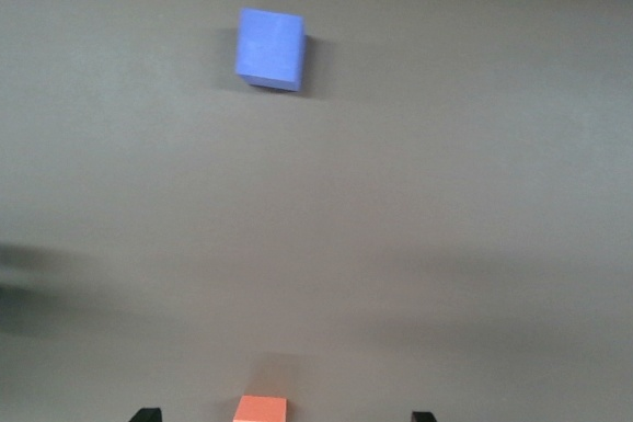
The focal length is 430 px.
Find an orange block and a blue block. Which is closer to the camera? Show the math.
Orange block: at (261, 415), depth: about 53.2 cm
Blue block: at (269, 37), depth: about 41.1 cm
Comparison: 41.1 < 53.2
Closer: blue block
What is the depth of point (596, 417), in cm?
57.2
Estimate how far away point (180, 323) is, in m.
0.547
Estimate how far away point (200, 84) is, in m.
0.474
